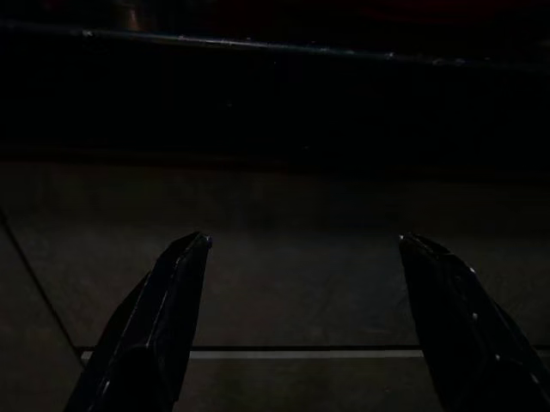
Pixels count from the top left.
Comparing the spot at [70, 305] and the spot at [180, 208], the smaller distance from the camera belongs to the spot at [180, 208].
The distance of the spot at [180, 208] from the spot at [70, 305] is about 118 millimetres.
Between the spot at [107, 250] and the spot at [483, 354], the distance is 195 millimetres.
By my estimate, the spot at [107, 250] is 203 millimetres from the camera.
The z-distance from the camera to the spot at [21, 348] is 259 millimetres.
The depth of the spot at [483, 354] is 65 millimetres.
The vector from the spot at [93, 226] to the spot at [179, 203] has a length of 51 millimetres.
